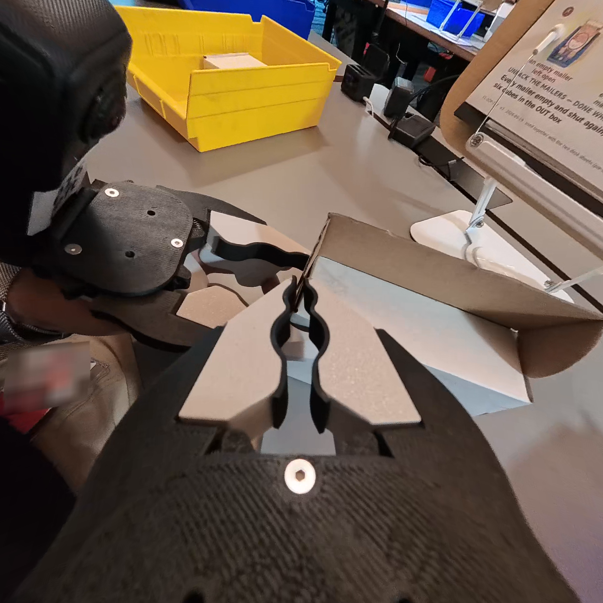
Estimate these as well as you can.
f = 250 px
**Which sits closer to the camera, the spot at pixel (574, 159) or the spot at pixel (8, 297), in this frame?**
spot at pixel (8, 297)

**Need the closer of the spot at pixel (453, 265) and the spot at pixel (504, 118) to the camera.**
spot at pixel (453, 265)

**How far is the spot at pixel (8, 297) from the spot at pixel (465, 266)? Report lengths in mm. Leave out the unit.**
250

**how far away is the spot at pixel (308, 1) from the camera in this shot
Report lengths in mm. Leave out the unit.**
623

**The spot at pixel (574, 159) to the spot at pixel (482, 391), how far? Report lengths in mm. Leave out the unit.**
227

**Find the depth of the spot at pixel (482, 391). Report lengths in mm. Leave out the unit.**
153

